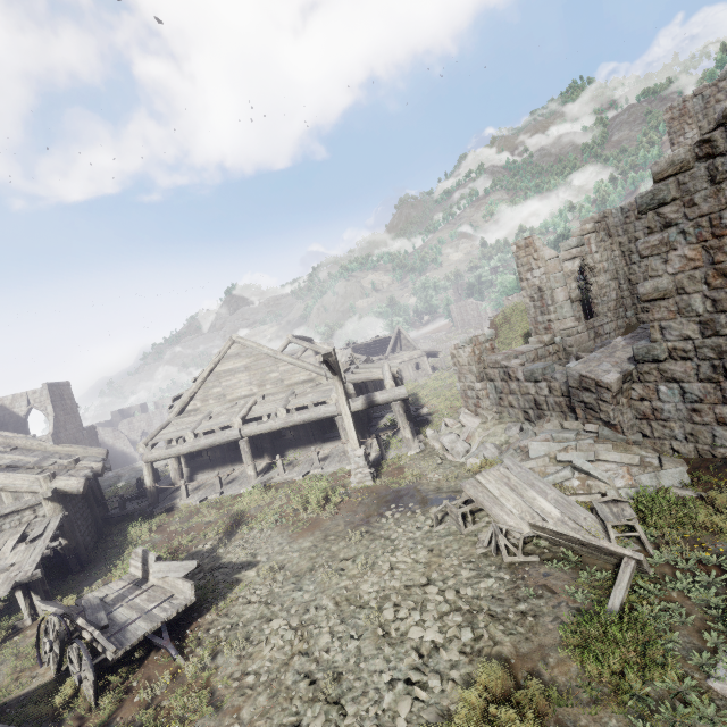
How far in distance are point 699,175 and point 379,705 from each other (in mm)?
10454

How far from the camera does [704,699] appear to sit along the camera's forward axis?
3.98m

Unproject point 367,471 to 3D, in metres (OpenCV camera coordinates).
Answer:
(0.13, 3.67, 12.30)

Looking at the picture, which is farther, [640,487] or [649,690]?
[640,487]

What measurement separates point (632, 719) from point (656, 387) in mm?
6876

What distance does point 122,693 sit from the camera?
20.3 feet

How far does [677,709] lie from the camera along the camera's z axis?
3.95 metres

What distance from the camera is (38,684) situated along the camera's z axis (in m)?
7.03

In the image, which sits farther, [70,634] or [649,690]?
[70,634]

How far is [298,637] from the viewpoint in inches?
251

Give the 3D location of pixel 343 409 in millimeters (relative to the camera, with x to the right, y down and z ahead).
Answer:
(-680, 1574, 12438)

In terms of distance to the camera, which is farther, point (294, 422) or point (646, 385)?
point (294, 422)

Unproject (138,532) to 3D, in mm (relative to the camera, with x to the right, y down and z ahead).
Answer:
(-8074, 6040, 13016)

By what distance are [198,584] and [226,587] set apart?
2.78ft

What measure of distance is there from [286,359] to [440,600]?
12638 millimetres

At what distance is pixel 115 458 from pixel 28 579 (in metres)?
53.4

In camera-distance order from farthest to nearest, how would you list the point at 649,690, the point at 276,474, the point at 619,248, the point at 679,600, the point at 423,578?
the point at 619,248 > the point at 276,474 > the point at 423,578 > the point at 679,600 > the point at 649,690

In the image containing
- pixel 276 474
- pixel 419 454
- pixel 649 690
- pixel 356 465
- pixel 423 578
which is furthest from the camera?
pixel 276 474

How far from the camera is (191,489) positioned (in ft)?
53.6

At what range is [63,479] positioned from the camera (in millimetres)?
12070

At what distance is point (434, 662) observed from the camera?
530 cm

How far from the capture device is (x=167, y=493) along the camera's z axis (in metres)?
16.5

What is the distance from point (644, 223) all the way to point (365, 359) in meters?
17.6
